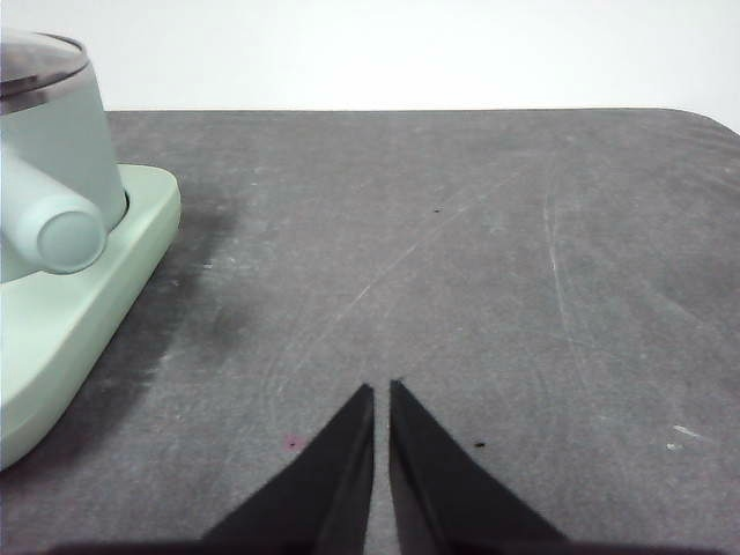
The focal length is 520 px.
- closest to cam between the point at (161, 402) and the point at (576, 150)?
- the point at (161, 402)
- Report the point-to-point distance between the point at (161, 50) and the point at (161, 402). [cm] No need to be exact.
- 54 centimeters
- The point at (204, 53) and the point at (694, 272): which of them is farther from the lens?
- the point at (204, 53)
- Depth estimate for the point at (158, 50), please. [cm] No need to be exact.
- 65 centimeters
